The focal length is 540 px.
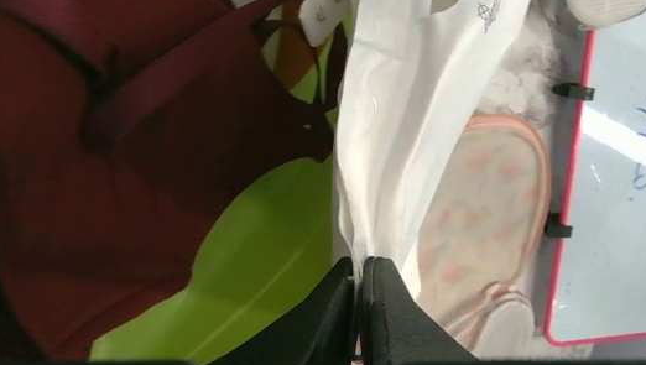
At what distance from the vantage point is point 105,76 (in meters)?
0.157

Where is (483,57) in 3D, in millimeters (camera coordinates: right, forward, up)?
(54, 176, 42)

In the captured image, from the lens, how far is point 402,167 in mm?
160

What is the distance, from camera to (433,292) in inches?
18.07

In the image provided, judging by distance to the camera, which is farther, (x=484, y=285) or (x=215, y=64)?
(x=484, y=285)

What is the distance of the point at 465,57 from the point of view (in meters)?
0.171

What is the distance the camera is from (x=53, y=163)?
0.161 metres

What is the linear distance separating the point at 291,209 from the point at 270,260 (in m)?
0.029

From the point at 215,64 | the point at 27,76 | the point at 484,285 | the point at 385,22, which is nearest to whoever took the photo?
the point at 27,76

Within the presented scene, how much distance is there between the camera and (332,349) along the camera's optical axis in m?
0.082

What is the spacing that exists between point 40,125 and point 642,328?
681 mm

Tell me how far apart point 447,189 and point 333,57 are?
0.723 ft

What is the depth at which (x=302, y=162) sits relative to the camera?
0.931ft

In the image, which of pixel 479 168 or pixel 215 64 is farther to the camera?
pixel 479 168

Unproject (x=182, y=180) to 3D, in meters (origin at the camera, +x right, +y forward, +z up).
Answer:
(-0.058, 0.233, 0.001)

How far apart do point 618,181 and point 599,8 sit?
201 mm

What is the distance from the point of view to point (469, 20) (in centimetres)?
17.1

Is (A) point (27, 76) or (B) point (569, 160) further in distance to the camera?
(B) point (569, 160)

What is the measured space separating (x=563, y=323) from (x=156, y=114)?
53.8 centimetres

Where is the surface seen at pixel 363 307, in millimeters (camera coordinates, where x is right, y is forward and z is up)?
(8, 102, -24)

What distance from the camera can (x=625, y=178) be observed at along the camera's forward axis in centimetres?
55.6

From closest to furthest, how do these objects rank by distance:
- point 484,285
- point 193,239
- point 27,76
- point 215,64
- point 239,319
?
point 27,76 < point 215,64 < point 193,239 < point 239,319 < point 484,285
